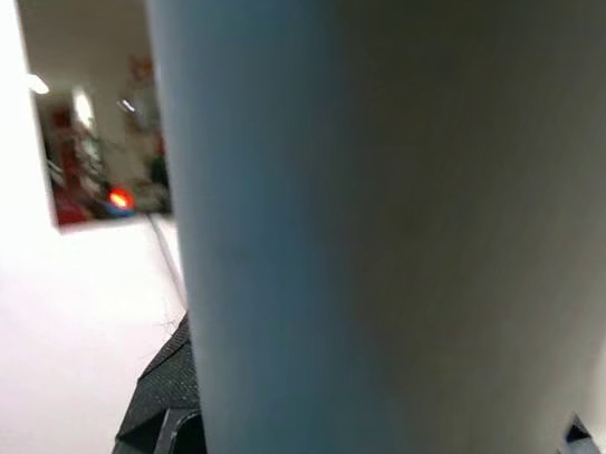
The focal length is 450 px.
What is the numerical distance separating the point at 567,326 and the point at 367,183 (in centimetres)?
3.0

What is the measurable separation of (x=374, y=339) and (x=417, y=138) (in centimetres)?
2.2

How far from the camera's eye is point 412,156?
0.150 ft

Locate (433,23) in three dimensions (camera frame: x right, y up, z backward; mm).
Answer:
(13, 20, -44)

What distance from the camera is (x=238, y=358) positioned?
0.056m

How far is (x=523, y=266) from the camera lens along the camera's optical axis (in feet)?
0.163

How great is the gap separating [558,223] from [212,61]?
0.041m

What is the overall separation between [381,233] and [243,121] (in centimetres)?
1.9

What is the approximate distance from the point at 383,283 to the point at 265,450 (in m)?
0.028

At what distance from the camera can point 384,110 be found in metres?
0.045

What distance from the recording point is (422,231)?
0.047 m

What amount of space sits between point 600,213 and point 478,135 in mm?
18

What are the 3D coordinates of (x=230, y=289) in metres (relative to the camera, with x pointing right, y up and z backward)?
(-0.009, -0.007, -0.053)

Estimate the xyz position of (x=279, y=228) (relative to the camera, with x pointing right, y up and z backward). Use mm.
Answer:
(-3, 0, -49)

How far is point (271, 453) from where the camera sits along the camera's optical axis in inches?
2.25

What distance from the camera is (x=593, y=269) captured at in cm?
5.3

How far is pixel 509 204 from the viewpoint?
47 millimetres

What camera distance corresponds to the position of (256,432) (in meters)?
0.058
